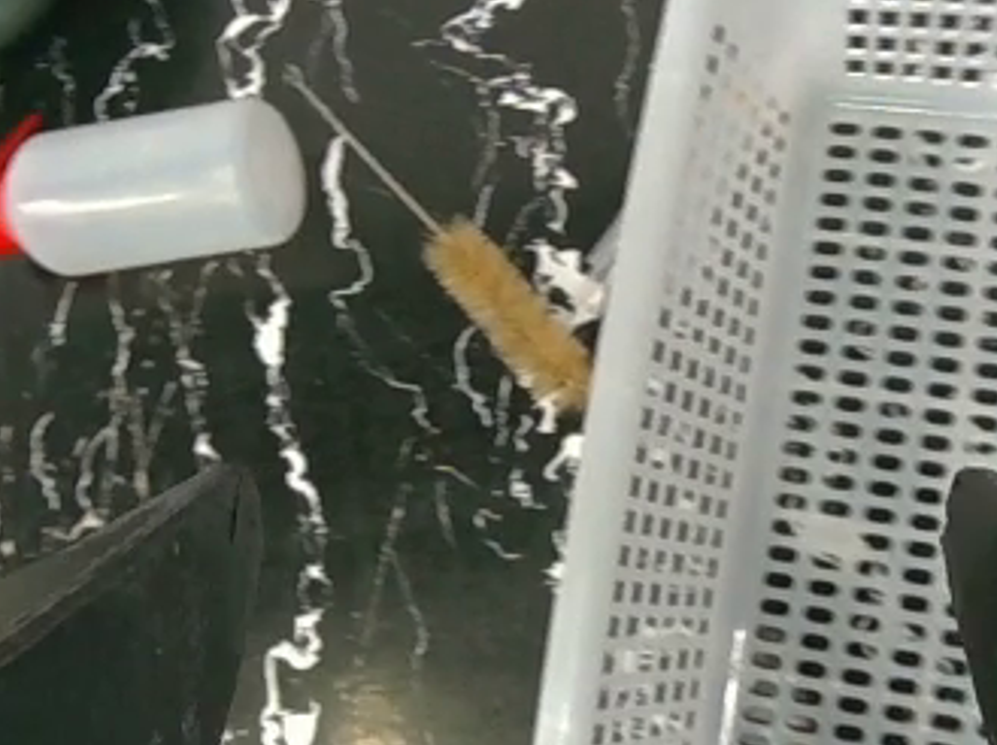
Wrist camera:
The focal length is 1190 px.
Operator: fingertips to the brush located at [534, 343] under 60 cm?
A: No B: Yes
Robot: B
